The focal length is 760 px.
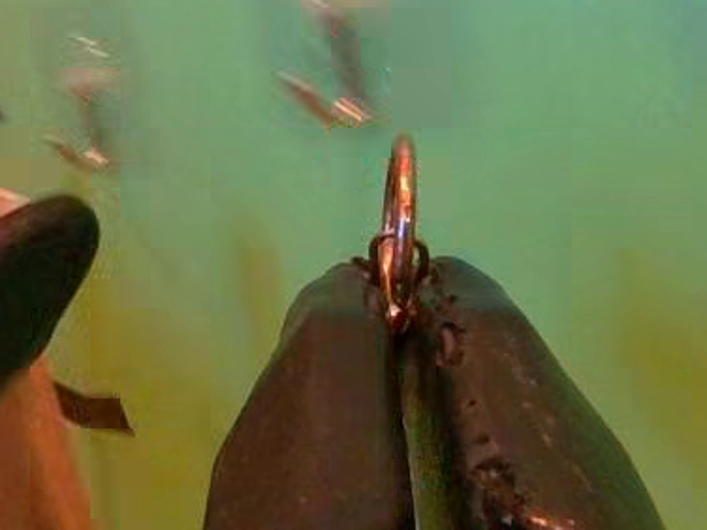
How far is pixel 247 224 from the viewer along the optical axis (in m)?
0.23

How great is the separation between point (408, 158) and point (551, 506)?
6.5 cm

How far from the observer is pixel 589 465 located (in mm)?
63

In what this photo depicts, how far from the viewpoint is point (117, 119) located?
261 millimetres

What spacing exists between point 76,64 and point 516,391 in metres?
0.24

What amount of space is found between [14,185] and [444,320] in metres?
0.30

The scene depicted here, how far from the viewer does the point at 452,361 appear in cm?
7.3

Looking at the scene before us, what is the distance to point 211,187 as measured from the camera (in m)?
0.24

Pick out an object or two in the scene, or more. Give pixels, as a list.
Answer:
- metal key ring (401, 209)

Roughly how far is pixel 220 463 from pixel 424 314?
0.03 m

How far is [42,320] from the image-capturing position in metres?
0.16

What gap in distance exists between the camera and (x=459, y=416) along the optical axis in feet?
0.22

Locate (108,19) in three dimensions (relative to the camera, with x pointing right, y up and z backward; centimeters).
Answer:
(-8.2, 8.2, -24.7)

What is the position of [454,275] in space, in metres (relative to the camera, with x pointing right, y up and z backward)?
(0.012, -0.001, -0.088)

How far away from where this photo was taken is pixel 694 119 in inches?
5.65
